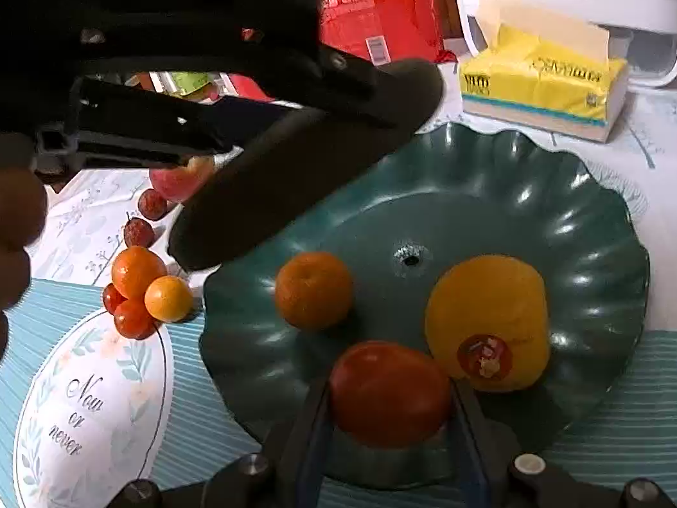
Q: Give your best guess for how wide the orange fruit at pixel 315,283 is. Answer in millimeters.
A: approx. 37 millimeters
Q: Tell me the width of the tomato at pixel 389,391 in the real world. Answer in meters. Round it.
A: approx. 0.03 meters
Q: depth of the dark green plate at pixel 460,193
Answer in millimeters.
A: approx. 246 millimeters
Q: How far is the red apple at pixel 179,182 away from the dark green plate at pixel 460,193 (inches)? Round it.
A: approx. 10 inches
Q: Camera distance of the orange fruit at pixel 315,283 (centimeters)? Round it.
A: approx. 18 centimeters
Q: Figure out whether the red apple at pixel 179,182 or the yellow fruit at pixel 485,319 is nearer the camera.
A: the yellow fruit
